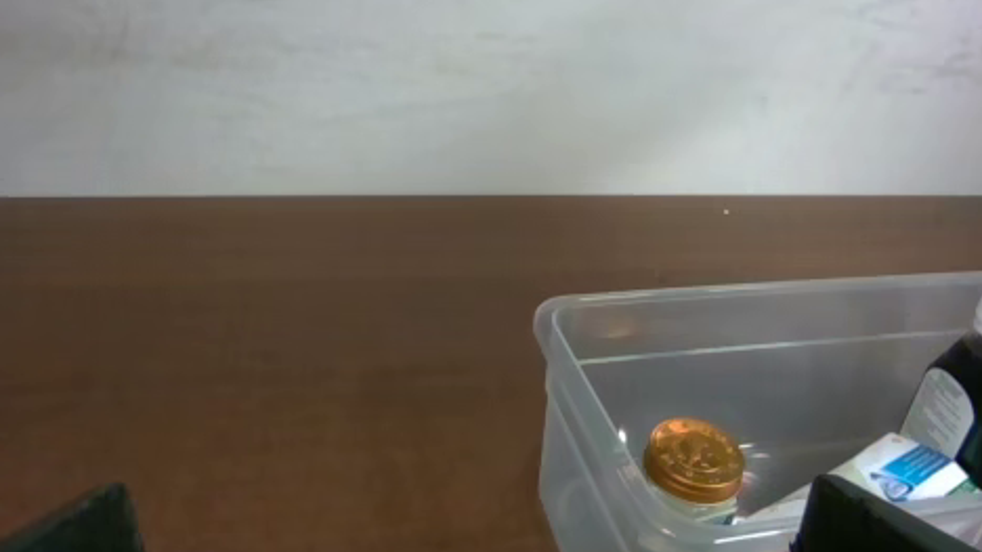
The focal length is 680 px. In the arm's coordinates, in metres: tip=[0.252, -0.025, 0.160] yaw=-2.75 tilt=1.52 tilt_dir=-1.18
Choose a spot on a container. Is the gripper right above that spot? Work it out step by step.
Container: at (790, 359)
Spot straight below the gripper: below the image
Error right in the image ≈ 0.167 m
Error up in the image ≈ 0.213 m
Image right, in the arm's axes = (cos(yaw), sin(yaw)) = (cos(-2.75), sin(-2.75)) = (-0.924, -0.382)
Image up, in the arm's axes = (-sin(yaw), cos(yaw)) = (0.382, -0.924)
Move = error right · image right + error up · image up = 0.167 · (-0.924, -0.382) + 0.213 · (0.382, -0.924) = (-0.073, -0.261) m
Goal = tip + move = (0.252, -0.025) + (-0.073, -0.261) = (0.179, -0.286) m
Distance to move = √((-0.073)² + (-0.261)²) = 0.271 m
Lined up (within 0.02 m)? 0.271 ≥ 0.02, so no
